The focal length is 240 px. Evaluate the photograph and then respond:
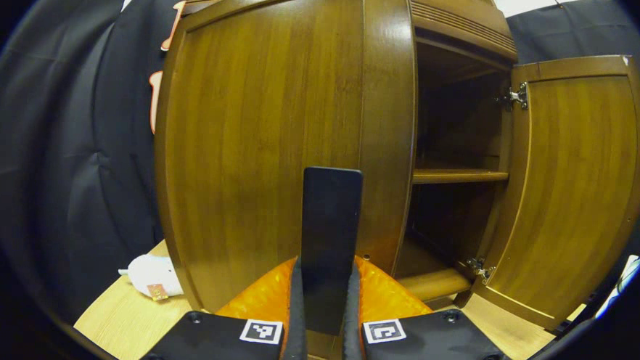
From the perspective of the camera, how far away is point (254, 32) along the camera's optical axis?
6.64 inches

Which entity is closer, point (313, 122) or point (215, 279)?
point (313, 122)

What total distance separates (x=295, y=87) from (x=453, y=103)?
0.479 meters

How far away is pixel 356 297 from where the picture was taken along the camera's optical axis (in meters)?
0.096

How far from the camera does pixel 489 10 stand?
237 mm

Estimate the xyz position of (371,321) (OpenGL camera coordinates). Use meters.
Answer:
(0.020, -0.064, -0.074)

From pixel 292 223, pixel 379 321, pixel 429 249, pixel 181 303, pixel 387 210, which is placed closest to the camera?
pixel 379 321

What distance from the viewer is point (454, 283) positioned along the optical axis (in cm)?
40.0

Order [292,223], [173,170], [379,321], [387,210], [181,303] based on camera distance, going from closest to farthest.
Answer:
[379,321]
[387,210]
[292,223]
[173,170]
[181,303]

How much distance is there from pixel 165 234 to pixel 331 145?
26.7cm

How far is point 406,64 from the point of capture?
13.0 centimetres

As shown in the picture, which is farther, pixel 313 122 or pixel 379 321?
pixel 313 122

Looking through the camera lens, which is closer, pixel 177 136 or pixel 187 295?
pixel 177 136

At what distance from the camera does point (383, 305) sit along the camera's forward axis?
0.285 ft

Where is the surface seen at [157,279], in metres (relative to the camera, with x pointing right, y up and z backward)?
(-0.366, -0.271, -0.389)

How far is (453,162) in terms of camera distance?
0.480 metres

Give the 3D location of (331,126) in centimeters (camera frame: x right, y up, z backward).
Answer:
(0.9, 4.5, -16.7)

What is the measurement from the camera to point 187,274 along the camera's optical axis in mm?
277

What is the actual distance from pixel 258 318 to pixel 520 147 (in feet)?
1.417

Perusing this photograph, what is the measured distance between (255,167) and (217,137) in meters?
0.056

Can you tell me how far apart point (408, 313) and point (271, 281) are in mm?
72

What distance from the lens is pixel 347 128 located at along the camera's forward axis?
163mm

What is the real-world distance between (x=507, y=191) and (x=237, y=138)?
42.8 centimetres
